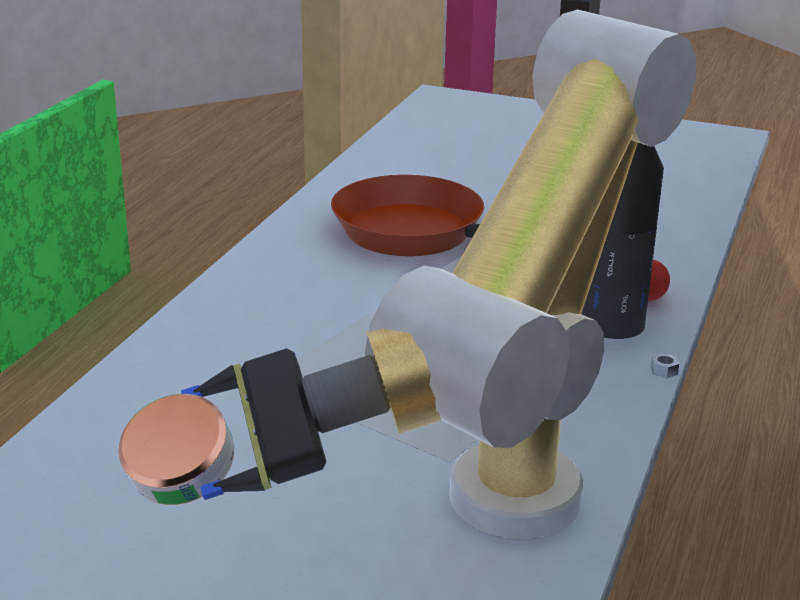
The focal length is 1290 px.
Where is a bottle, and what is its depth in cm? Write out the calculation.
Position in the image: (628, 251)
Opposite edges: (607, 337), (663, 166)
Size in the image = sqrt((663 - 607)^2 + (337 - 166)^2) = 180 px
True size ≈ 24.4 cm
Depth = focal length * true size / size in the image = 1290 * 24.4 / 180 = 174.9 cm
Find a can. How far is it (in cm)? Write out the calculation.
Position in the image: (176, 448)
Opposite edges: (127, 474), (226, 424)
Size in the image = sqrt((226 - 127)^2 + (474 - 424)^2) = 111 px
True size ≈ 8.3 cm
Depth = focal length * true size / size in the image = 1290 * 8.3 / 111 = 96.5 cm
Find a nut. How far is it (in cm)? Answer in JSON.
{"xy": [664, 365], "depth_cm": 163.7}
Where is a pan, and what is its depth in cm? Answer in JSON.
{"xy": [407, 214], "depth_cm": 207.4}
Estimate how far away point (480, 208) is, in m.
2.009
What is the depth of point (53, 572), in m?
1.290
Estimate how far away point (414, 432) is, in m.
1.522
